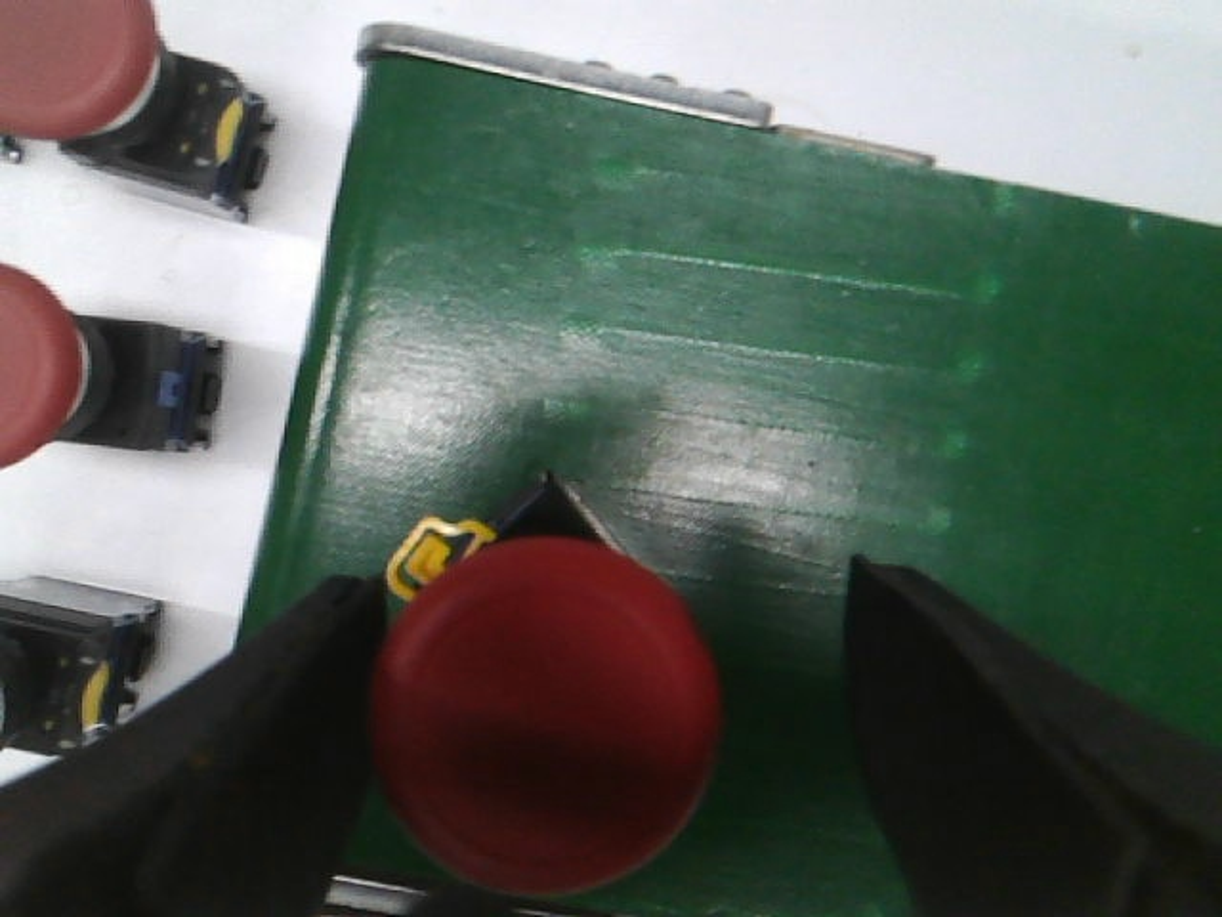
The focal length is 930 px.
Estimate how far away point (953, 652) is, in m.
0.096
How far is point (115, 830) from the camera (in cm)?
6.4
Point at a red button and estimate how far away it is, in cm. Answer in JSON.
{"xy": [548, 705], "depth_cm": 9.8}
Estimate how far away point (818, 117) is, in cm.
25.0
